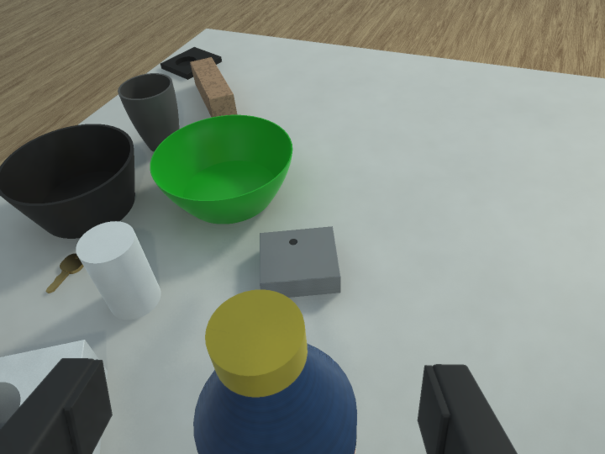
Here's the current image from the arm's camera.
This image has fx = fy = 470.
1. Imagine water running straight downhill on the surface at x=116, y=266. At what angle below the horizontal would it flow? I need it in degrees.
90
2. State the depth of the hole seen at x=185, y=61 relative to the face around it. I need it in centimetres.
0.7
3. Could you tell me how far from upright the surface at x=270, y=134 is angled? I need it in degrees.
19
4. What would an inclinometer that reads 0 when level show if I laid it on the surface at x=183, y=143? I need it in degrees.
70
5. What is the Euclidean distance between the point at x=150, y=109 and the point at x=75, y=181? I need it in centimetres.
10.9
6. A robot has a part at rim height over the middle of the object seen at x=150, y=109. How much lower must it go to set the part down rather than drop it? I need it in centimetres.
7.0
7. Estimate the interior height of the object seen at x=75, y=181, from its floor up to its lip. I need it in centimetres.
4.8
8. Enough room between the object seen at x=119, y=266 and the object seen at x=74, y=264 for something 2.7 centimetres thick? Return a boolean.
true
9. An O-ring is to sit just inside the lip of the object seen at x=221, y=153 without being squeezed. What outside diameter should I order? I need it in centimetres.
13.0
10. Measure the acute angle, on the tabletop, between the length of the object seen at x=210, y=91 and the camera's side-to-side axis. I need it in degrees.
68
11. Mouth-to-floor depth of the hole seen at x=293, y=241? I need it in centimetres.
0.7
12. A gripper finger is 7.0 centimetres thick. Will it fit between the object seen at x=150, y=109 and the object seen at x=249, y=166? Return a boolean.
false
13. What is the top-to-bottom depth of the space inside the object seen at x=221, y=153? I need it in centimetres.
4.3
